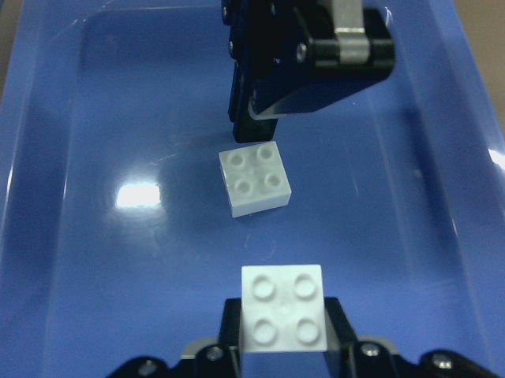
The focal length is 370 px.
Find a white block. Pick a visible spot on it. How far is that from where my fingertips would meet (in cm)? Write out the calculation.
Where the fingertips would meet: at (281, 320), depth: about 16.0 cm
White block: at (282, 298), depth: about 14.1 cm
Forward = object depth - fingertip depth = 14.1 - 16.0 = -1.9 cm
Right of the fingertips: about -0.1 cm
Down from the fingertips: about -1.5 cm
Total distance = sqrt(forward^2 + right^2 + down^2) = sqrt((-1.9)^2 + (-0.1)^2 + (-1.5)^2) = 2.4 cm
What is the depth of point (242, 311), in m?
0.141
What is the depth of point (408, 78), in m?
0.241
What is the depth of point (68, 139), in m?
0.218
